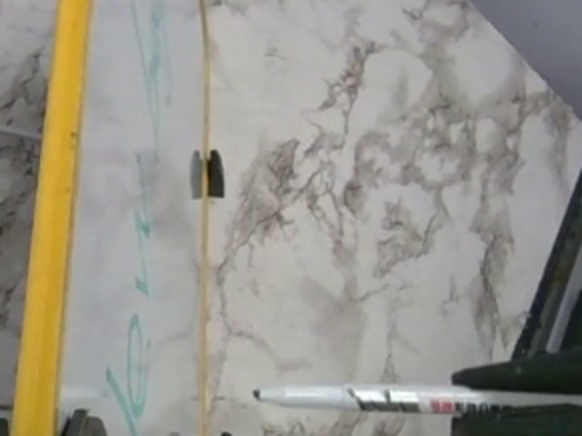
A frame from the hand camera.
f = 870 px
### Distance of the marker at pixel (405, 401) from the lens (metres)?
Approximately 0.316 m.

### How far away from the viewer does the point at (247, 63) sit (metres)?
It's 0.587 m away.

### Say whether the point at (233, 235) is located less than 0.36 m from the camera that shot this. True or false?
false

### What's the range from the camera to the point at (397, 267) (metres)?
About 0.590 m from the camera.

